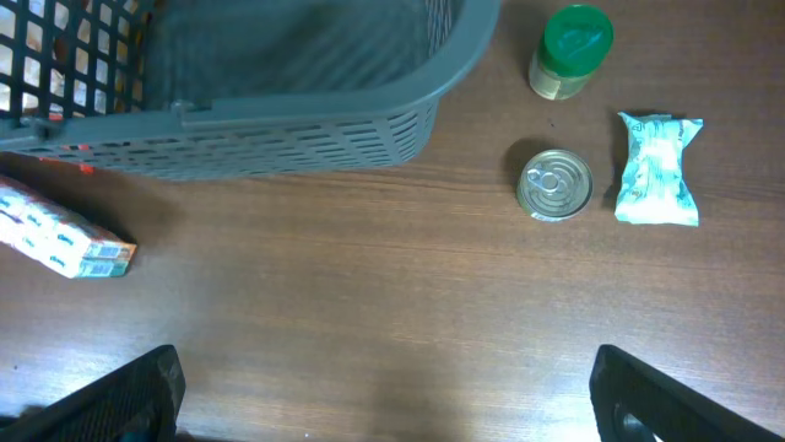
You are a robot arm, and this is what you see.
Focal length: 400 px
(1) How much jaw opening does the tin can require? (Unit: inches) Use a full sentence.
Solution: A gripper closing on the tin can needs an opening of about 3.1 inches.
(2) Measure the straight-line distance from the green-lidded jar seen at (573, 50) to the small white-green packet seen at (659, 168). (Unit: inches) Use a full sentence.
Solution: Taking depth into account, the green-lidded jar and the small white-green packet are 6.1 inches apart.
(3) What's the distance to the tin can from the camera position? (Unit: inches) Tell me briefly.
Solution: The tin can is at a depth of 16.9 inches.
